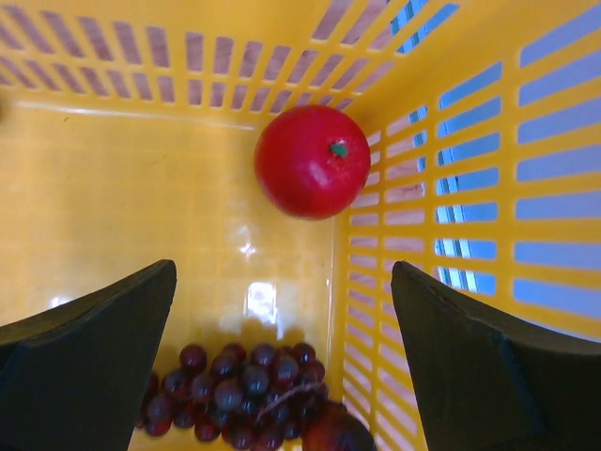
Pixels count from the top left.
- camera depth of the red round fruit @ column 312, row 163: 22.6 cm
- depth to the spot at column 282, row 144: 23.1 cm
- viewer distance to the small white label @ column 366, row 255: Can't see any small white label
